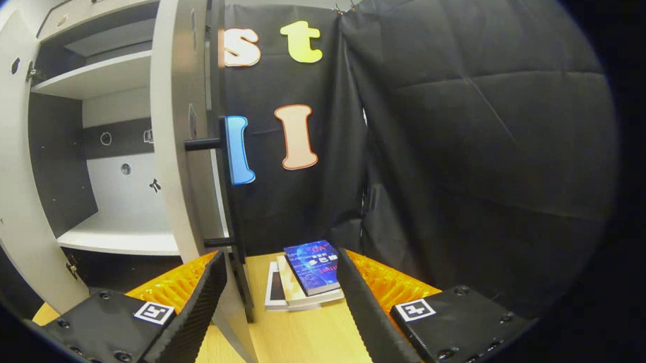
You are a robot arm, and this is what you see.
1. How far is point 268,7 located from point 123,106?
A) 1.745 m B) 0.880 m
B
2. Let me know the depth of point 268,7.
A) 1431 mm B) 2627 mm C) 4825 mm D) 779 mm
D
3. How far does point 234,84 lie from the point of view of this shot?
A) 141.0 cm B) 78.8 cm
B
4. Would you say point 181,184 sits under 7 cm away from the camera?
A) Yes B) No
B
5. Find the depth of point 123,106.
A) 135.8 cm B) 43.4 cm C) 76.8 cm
B
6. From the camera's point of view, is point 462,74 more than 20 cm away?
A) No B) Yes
B
